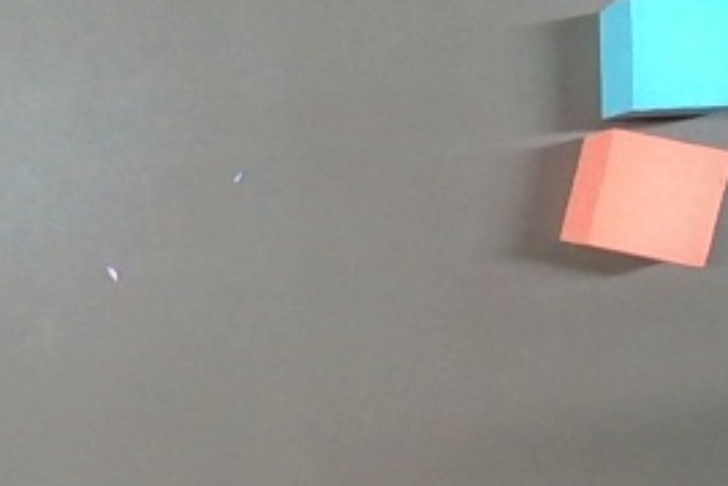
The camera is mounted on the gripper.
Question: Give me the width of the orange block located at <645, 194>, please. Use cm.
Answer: Close to 7 cm.

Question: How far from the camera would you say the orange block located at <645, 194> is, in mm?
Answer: I'd estimate 536 mm.

